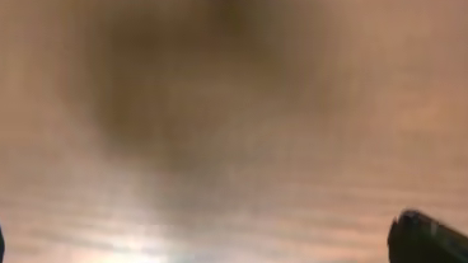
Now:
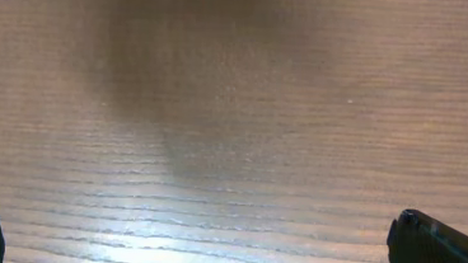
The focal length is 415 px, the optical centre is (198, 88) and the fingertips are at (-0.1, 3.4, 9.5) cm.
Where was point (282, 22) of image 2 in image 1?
[284, 6]
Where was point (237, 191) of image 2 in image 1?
[238, 177]
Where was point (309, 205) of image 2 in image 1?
[312, 191]
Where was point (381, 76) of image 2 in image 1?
[382, 59]
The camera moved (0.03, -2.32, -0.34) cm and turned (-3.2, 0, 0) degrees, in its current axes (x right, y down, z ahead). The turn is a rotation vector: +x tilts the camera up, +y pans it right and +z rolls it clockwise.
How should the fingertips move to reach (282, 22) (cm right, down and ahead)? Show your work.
Same point in image 1: (284, 6)
Lens distortion: small
With the camera's turn undone = (284, 6) rotated by (3.2, 0, 0) degrees = (285, -18)
Shift in y = -18 - 22 = -40 px
Pixels from centre = -18 - 88 = -106 px
Depth = (focal length × move down - pixels from centre × move ahead) / shift = (415 × (-2.32) - (-106) × (-0.34)) / (-40) = (-962.8 - 36.04) / (-40) = -998.84 / (-40) = 25.0 cm
Right of the camera = (x - centre x) × depth / focal length = (282 - 198) × 25.0 / 415 = 5.1 cm
Down from the camera = (y - centre y) × depth / focal length = (22 - 88) × 25.0 / 415 = -4.0 cm
Offset = (right, down, depth) - fingertips = (5.1, -4.0, 25.0) - (-0.1, 3.4, 9.5) = (5.2, -7.4, 15.5) cm
Between the fingers? no
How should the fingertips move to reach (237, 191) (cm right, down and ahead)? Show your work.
Same point in image 1: (238, 177)
Lens distortion: small
With the camera's turn undone = (238, 177) rotated by (3.2, 0, 0) degrees = (238, 153)
Shift in y = 153 - 191 = -38 px
Pixels from centre = 153 - 88 = 65 px
Depth = (focal length × move down - pixels from centre × move ahead) / shift = (415 × (-2.32) - 65 × (-0.34)) / (-38) = (-962.8 - (-22.1)) / (-38) = -940.7 / (-38) = 24.8 cm
Right of the camera = (x - centre x) × depth / focal length = (237 - 198) × 24.8 / 415 = 2.3 cm
Down from the camera = (y - centre y) × depth / focal length = (191 - 88) × 24.8 / 415 = 6.2 cm
Offset = (right, down, depth) - fingertips = (2.3, 6.2, 24.8) - (-0.1, 3.4, 9.5) = (2.4, 2.8, 15.3) cm
Between the fingers? no
